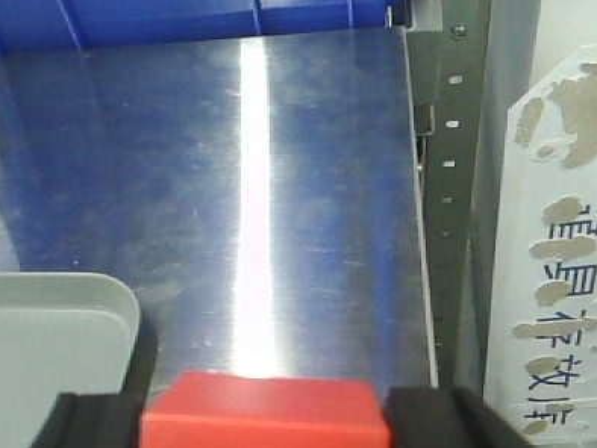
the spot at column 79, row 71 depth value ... 20 inches
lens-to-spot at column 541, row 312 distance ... 38 inches
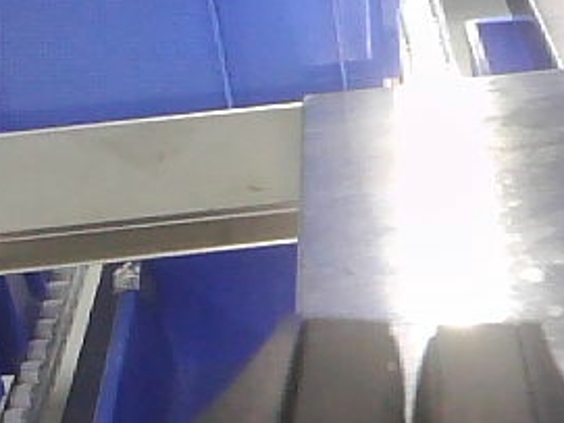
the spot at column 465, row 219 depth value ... 17 inches
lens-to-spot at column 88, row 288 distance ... 54 inches
